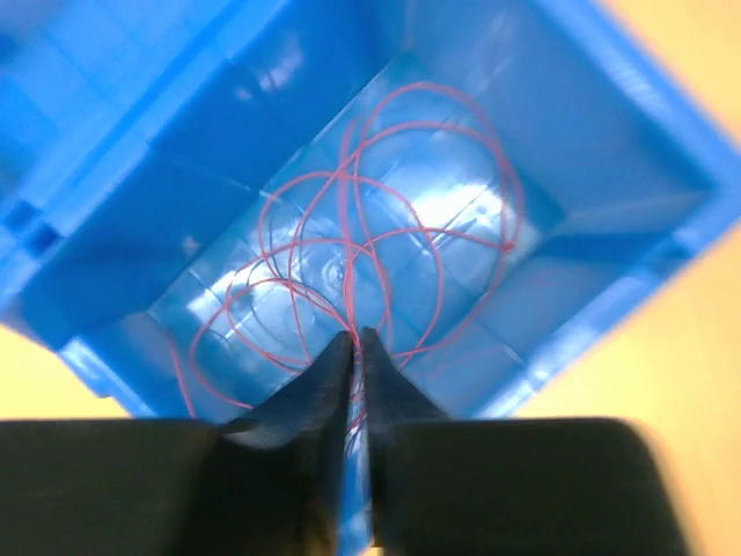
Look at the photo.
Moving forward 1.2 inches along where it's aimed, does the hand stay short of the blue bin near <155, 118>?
yes
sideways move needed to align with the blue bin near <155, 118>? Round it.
left: 6 centimeters
